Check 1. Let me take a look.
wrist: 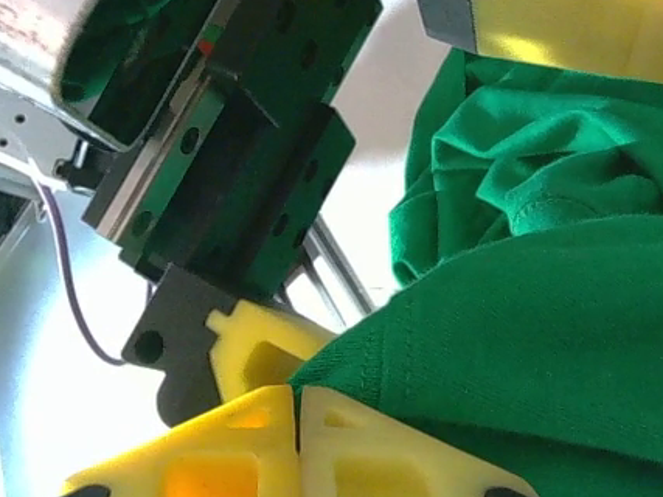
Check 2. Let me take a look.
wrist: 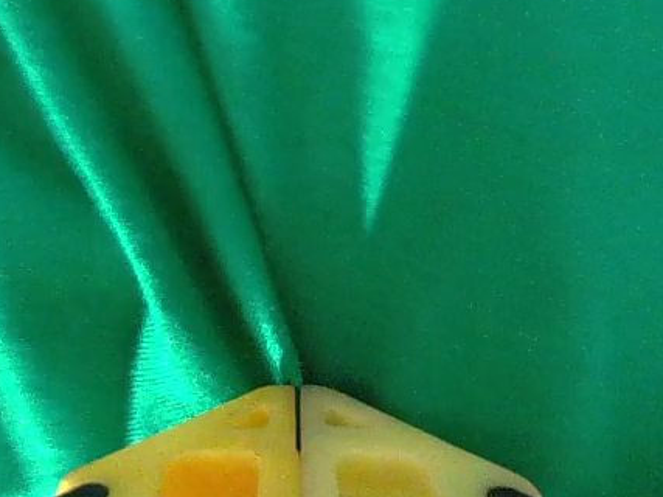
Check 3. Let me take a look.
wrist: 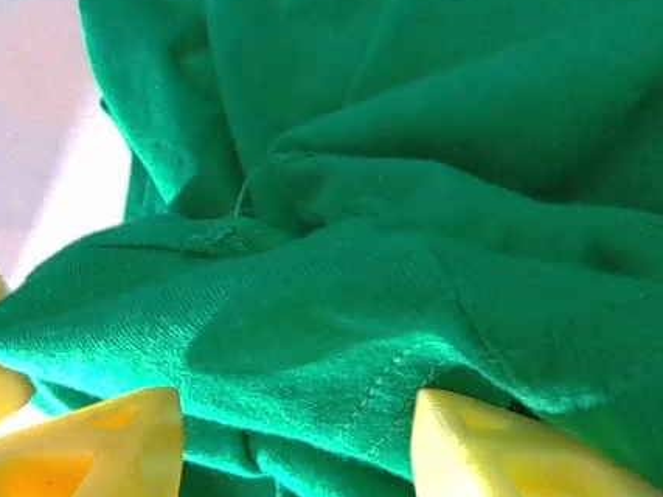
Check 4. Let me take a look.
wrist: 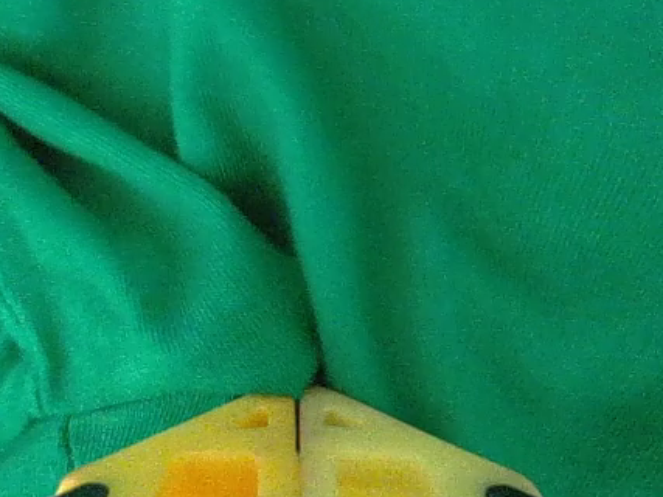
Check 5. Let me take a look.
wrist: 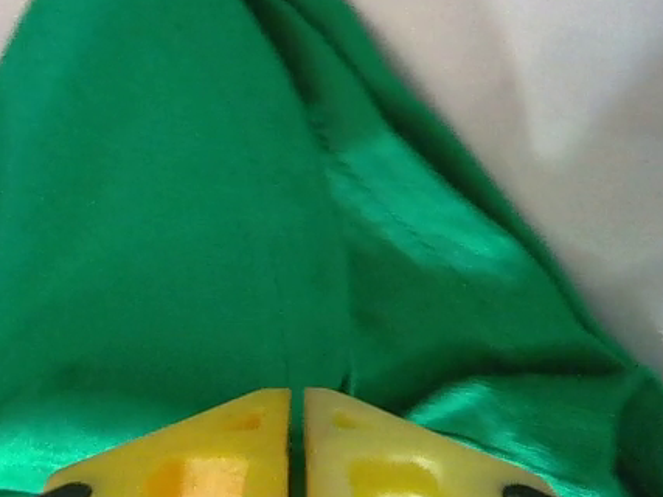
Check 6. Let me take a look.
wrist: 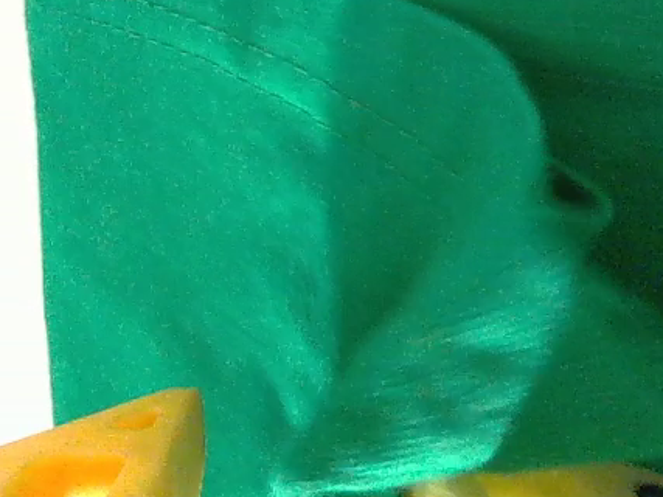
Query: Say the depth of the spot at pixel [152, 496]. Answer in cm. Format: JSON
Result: {"estimate_cm": 6.5}
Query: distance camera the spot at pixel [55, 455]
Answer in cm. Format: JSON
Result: {"estimate_cm": 7.1}
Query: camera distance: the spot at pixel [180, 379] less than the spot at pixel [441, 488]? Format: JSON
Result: {"estimate": false}
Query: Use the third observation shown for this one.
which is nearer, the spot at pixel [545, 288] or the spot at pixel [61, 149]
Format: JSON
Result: {"estimate": "spot at pixel [545, 288]"}
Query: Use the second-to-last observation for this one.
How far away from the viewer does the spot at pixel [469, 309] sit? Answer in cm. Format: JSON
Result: {"estimate_cm": 11.3}
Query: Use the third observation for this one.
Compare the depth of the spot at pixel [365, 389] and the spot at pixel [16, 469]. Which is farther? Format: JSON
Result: {"estimate": "spot at pixel [365, 389]"}
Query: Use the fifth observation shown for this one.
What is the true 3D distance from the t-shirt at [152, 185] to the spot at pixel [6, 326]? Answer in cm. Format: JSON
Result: {"estimate_cm": 7.6}
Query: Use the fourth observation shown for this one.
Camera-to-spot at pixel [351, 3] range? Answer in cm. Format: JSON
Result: {"estimate_cm": 8.5}
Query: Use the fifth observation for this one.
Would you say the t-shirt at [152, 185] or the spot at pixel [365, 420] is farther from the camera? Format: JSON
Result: {"estimate": "t-shirt at [152, 185]"}
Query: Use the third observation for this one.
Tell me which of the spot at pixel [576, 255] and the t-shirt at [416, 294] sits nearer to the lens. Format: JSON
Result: {"estimate": "t-shirt at [416, 294]"}
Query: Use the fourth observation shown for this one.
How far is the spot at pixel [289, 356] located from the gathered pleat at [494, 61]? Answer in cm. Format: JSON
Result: {"estimate_cm": 5.2}
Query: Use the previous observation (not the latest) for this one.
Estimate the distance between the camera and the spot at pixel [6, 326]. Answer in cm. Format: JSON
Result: {"estimate_cm": 17.1}
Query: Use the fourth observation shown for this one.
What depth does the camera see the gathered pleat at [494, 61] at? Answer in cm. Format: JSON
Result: {"estimate_cm": 8.3}
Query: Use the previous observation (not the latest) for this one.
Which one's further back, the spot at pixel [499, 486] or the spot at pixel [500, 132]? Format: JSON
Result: {"estimate": "spot at pixel [500, 132]"}
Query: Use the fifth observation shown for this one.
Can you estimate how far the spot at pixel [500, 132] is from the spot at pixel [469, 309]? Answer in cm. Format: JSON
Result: {"estimate_cm": 3.2}
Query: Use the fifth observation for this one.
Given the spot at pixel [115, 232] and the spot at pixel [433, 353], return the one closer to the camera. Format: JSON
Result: {"estimate": "spot at pixel [433, 353]"}
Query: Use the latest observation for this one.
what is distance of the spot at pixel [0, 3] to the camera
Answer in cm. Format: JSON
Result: {"estimate_cm": 13.0}
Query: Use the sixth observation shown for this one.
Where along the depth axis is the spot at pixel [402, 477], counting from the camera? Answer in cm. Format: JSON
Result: {"estimate_cm": 7.7}
